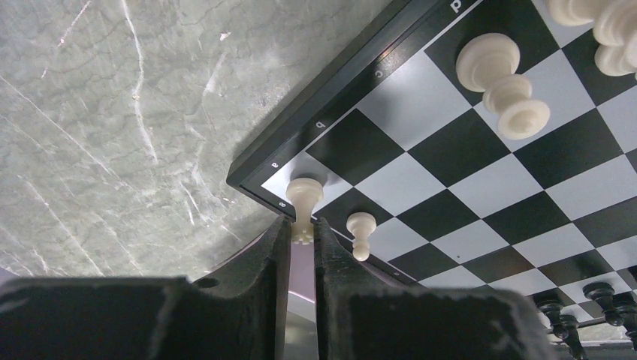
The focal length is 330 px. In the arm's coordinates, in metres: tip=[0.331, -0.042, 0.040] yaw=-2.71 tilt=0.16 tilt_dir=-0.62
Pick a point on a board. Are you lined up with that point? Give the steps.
Board: pixel (505, 214)
Spot straight below the gripper: (308, 190)
Gap right in the picture ≈ 0.101 m
Gap up in the picture ≈ -0.009 m
Picture right, in the arm's axes = (cos(yaw), sin(yaw)) = (cos(-2.71), sin(-2.71)) = (-0.908, -0.418)
Picture up, in the arm's axes = (-sin(yaw), cos(yaw)) = (0.418, -0.908)
Move = gap right · picture right + gap up · picture up = 0.101 · (-0.908, -0.418) + (-0.009) · (0.418, -0.908) = (-0.095, -0.034) m
Goal = tip + move = (0.331, -0.042) + (-0.095, -0.034) = (0.236, -0.076) m
Length of the move = √((-0.095)² + (-0.034)²) = 0.101 m
Lined up (within 0.02 m)? 0.101 ≥ 0.02, so no
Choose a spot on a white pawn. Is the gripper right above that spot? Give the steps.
White pawn: pixel (487, 63)
Spot straight below the gripper: (308, 190)
Gap right in the picture ≈ 0.060 m
Gap up in the picture ≈ 0.073 m
Picture right, in the arm's axes = (cos(yaw), sin(yaw)) = (cos(-2.71), sin(-2.71)) = (-0.908, -0.418)
Picture up, in the arm's axes = (-sin(yaw), cos(yaw)) = (0.418, -0.908)
Move = gap right · picture right + gap up · picture up = 0.060 · (-0.908, -0.418) + 0.073 · (0.418, -0.908) = (-0.024, -0.091) m
Goal = tip + move = (0.331, -0.042) + (-0.024, -0.091) = (0.307, -0.133) m
Length of the move = √((-0.024)² + (-0.091)²) = 0.094 m
Lined up (within 0.02 m)? 0.094 ≥ 0.02, so no
